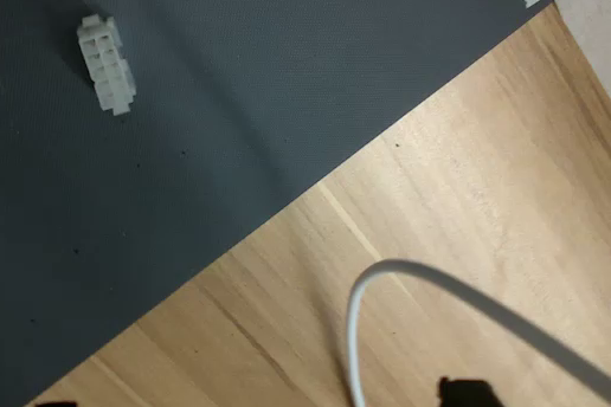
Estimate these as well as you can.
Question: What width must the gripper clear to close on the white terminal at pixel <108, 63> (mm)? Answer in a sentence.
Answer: The white terminal at pixel <108, 63> has a width of 11 mm.

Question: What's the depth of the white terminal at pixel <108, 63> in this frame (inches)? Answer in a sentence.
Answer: The camera sees the white terminal at pixel <108, 63> at a depth of 9 in.

